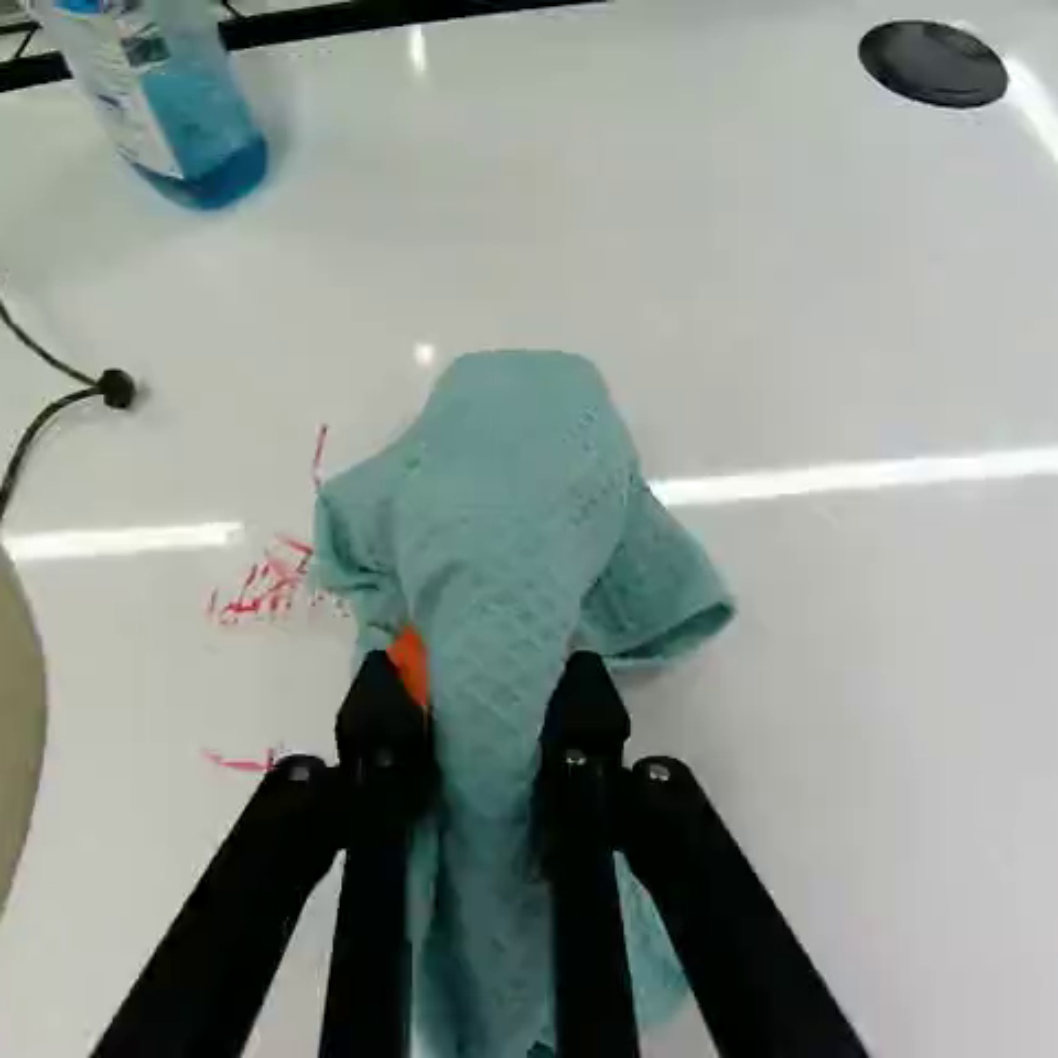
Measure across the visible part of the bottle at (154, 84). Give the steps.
Real span ≈ 7.1 cm
Opposite edges: (101, 119), (220, 43)
Span in the image = √((220 - 101)² + (119 - 43)²) = 141 px
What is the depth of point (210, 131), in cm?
26.6
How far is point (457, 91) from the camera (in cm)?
32.4
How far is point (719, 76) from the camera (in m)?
0.317
